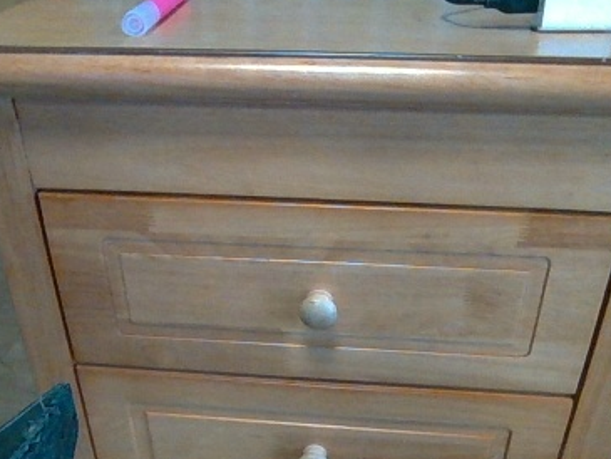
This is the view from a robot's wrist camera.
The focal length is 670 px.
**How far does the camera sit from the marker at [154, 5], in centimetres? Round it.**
43 cm.

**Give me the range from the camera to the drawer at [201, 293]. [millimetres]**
464 mm.

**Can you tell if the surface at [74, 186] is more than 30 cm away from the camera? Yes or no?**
Yes.

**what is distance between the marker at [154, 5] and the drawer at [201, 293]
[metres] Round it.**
0.19 m.

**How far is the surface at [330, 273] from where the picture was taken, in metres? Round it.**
0.44 m.

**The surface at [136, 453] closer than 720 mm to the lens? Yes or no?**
Yes.

